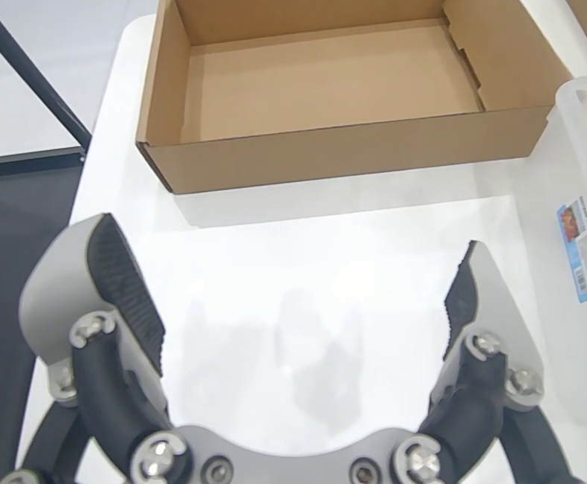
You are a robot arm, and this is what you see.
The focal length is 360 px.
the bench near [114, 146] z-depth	32.4 cm
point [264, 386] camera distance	23.9 cm
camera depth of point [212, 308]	26.1 cm
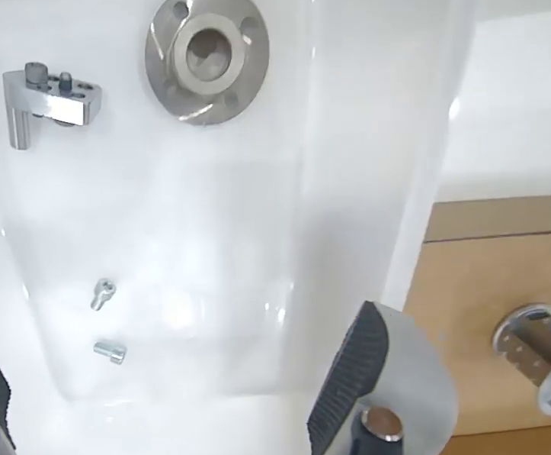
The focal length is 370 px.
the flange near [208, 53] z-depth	17.7 cm
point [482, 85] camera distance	23.2 cm
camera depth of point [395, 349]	9.5 cm
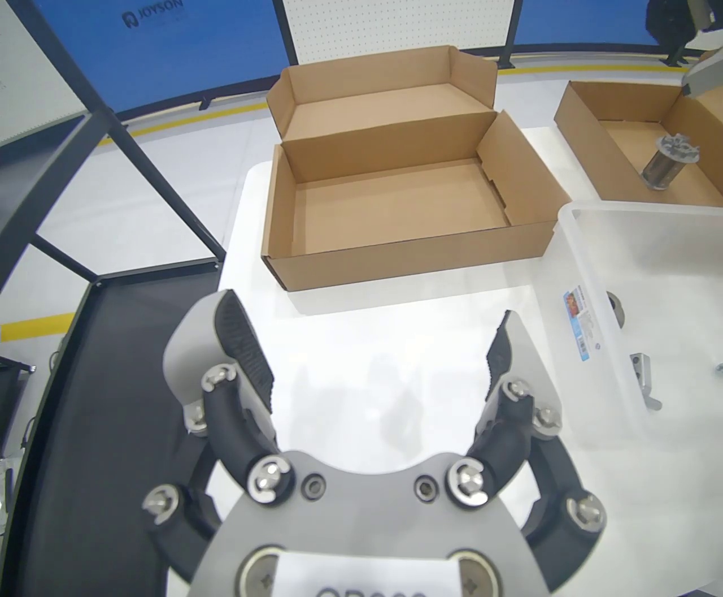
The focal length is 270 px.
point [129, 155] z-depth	38.5 cm
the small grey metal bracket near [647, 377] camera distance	22.5 cm
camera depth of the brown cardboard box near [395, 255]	28.0 cm
